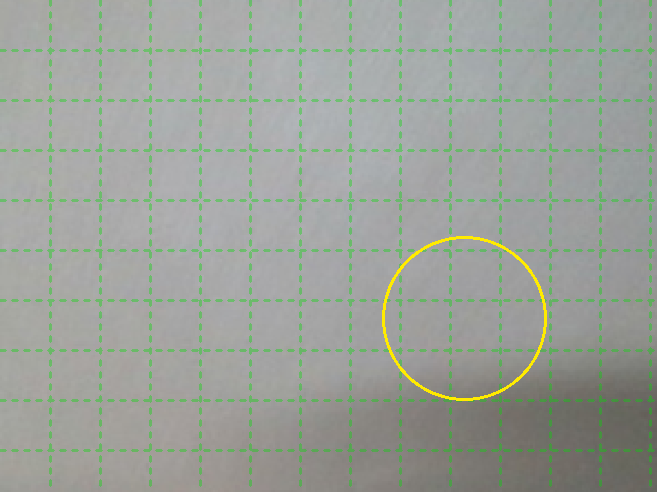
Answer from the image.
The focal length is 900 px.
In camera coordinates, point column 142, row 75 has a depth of 18.1 cm.
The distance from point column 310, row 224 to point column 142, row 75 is 4.6 cm.
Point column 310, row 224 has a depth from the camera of 17.4 cm.
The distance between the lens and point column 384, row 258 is 17.1 cm.
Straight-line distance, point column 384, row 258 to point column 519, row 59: 4.3 cm.
